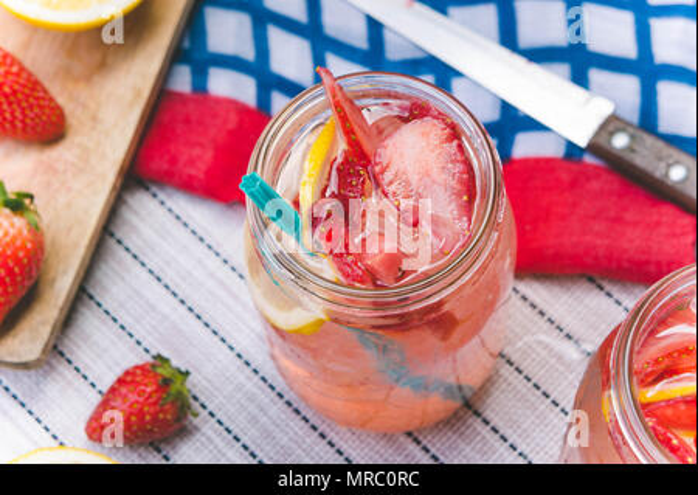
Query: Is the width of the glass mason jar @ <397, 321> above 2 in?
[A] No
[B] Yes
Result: B
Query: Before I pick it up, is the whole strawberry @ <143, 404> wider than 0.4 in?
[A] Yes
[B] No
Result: A
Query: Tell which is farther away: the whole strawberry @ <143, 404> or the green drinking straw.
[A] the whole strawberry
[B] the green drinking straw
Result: A
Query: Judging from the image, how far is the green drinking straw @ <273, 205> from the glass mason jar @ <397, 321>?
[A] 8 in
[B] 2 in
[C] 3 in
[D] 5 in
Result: B
